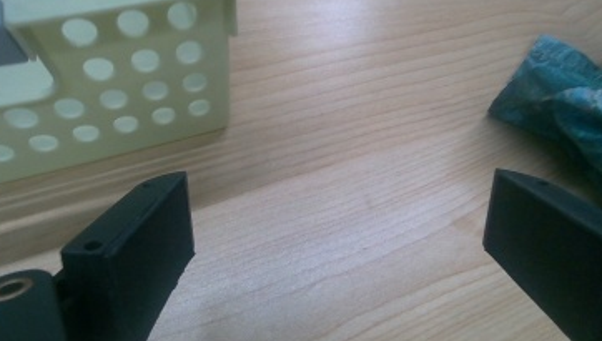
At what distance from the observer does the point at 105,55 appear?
0.12 m

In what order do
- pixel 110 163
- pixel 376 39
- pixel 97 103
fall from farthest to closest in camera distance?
pixel 376 39 > pixel 110 163 > pixel 97 103

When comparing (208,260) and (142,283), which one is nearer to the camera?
(142,283)

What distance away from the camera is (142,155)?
16.7 centimetres

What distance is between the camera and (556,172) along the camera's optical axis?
0.19 metres

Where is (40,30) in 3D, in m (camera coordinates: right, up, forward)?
(-0.073, 0.039, 0.101)

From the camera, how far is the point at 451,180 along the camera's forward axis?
0.587 feet

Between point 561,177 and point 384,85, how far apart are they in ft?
0.34

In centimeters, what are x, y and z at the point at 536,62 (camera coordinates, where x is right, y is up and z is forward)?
(15.3, 7.0, 23.2)

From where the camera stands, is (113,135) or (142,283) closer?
(142,283)

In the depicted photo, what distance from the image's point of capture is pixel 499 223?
91 millimetres

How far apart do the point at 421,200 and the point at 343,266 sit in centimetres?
5.2

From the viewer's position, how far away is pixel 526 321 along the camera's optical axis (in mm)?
146

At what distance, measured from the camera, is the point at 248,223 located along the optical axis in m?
0.16

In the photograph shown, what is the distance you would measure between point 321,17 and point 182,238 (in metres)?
0.19

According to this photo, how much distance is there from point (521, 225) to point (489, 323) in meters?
0.08

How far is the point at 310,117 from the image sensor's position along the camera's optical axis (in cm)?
19.1

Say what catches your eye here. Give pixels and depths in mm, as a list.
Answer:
- cloth (579, 100): 165 mm
